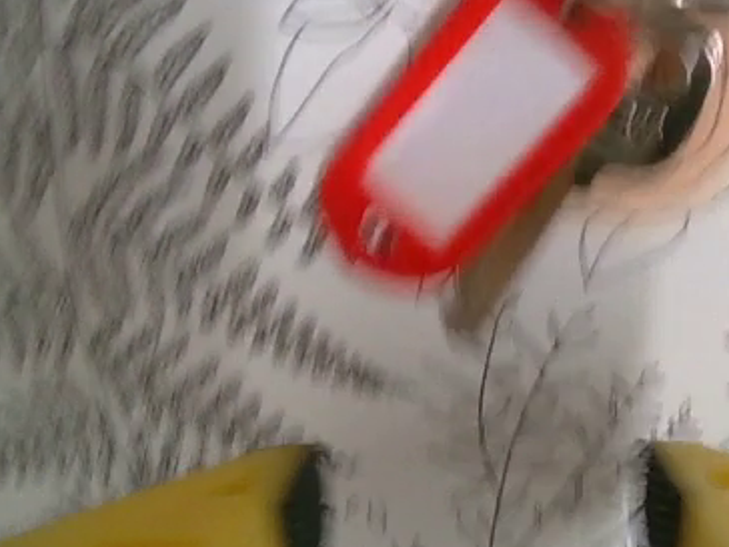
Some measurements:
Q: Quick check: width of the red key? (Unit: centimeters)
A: 2.2
